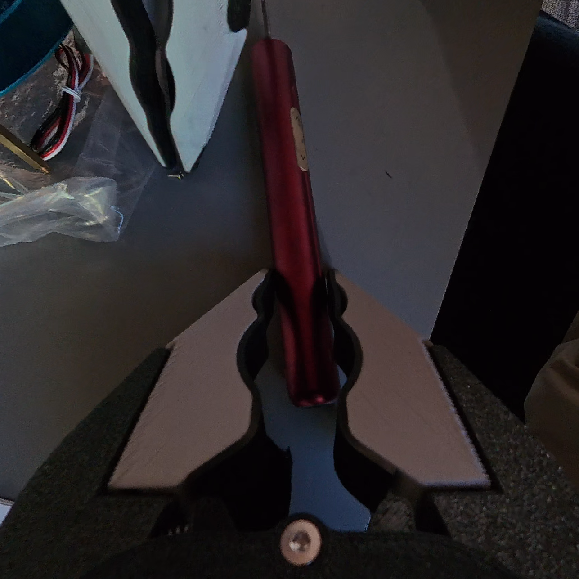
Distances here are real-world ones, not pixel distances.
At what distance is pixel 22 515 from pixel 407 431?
0.222 feet

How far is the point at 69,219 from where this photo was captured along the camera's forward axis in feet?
0.55

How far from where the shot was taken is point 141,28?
13.8 centimetres

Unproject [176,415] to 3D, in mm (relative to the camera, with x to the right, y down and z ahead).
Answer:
(-23, 27, 75)

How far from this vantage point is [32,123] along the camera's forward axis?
195 millimetres

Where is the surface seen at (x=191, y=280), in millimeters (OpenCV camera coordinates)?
(-43, -3, 163)

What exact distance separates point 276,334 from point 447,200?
0.10m

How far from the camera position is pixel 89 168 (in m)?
0.18

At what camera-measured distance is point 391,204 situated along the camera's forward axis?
164 mm

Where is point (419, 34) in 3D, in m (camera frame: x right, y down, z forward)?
(0.067, -0.128, 0.189)

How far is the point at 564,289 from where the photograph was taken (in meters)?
0.31

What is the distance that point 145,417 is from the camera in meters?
0.07

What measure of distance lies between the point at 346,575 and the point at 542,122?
0.39m

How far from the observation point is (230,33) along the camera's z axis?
0.13 metres

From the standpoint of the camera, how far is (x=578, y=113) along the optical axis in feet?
1.03
